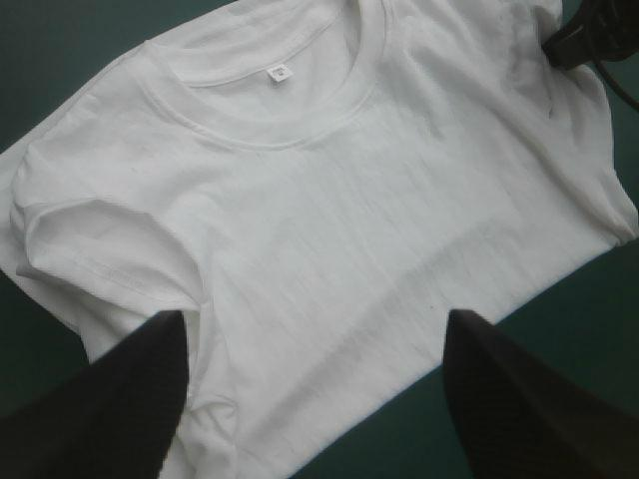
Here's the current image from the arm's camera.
Is the small label positioned to the left of the end effector?
yes

Which way does the small label have to go in the picture to reach the T-shirt at (314, 177)? Up or down?
down

